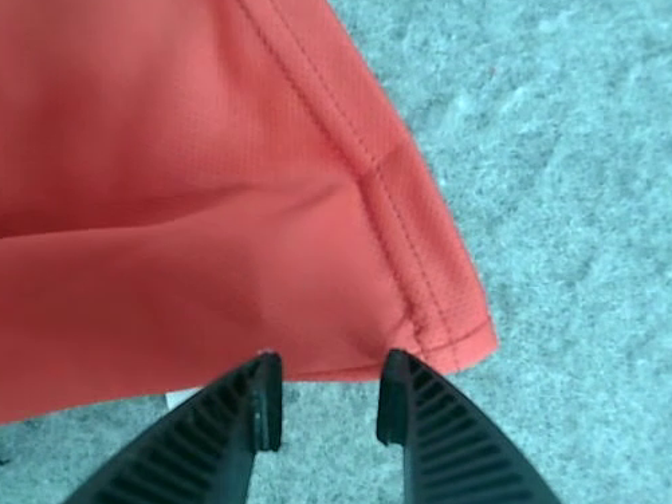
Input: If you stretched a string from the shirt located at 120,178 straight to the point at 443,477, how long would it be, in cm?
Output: around 10 cm
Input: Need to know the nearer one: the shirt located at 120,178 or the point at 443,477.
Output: the point at 443,477
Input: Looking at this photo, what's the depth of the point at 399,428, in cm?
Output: around 11 cm
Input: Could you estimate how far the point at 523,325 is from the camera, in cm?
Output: around 16 cm
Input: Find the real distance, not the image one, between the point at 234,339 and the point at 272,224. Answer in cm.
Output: around 3 cm
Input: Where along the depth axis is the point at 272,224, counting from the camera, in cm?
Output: around 14 cm
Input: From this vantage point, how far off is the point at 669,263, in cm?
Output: around 15 cm
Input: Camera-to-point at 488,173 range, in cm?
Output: around 15 cm
